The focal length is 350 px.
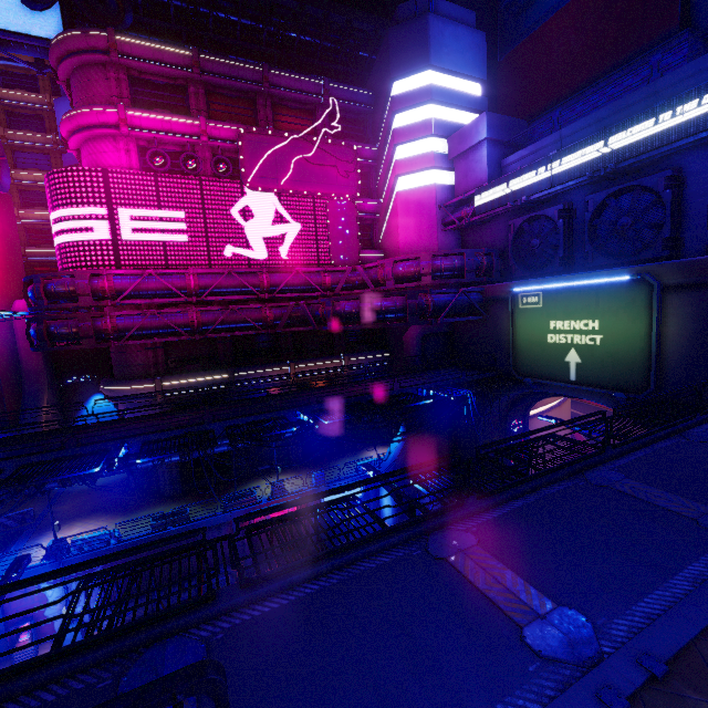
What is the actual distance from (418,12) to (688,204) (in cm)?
2575

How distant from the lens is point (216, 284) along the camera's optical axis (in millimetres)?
25344

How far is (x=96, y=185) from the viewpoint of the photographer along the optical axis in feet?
75.7

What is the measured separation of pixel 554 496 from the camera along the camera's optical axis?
8.40 m

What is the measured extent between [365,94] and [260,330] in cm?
2283

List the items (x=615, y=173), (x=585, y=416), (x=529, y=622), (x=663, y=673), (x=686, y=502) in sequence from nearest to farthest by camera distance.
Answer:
(x=663, y=673) < (x=529, y=622) < (x=686, y=502) < (x=585, y=416) < (x=615, y=173)

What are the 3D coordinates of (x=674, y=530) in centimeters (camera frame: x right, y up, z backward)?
(625, -344, -691)

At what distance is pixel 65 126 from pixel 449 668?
3500 centimetres

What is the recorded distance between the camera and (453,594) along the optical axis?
5738mm

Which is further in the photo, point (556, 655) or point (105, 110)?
point (105, 110)

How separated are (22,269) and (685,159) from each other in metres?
52.1

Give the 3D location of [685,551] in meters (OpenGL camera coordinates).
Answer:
(5.93, -3.53, -6.33)

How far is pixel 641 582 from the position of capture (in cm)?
572

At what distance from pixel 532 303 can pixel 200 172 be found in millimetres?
25446

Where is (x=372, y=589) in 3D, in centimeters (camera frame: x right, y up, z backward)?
(31, -396, -597)

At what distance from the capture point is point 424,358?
2780cm

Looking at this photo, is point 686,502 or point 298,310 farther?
point 298,310

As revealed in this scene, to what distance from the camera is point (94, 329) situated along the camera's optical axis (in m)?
22.2

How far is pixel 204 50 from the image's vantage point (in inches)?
1277

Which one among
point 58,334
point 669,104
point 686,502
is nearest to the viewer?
point 686,502

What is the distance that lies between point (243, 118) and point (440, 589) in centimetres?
3360

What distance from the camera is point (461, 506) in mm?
7984

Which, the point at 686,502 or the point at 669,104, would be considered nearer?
the point at 686,502
